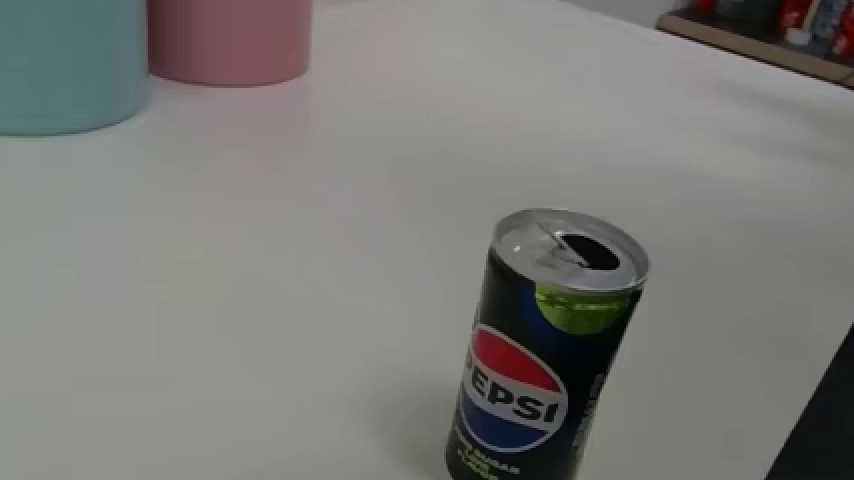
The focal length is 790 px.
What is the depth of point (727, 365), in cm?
39.6
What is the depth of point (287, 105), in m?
0.607
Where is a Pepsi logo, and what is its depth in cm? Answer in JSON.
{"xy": [539, 369], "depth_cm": 25.4}
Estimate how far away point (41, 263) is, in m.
0.391
